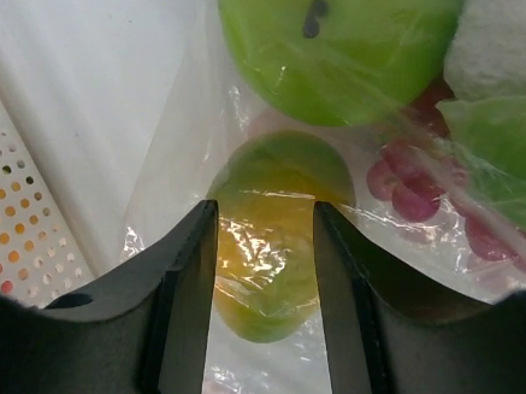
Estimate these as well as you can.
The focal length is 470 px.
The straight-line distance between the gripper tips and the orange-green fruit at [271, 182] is 3 cm.
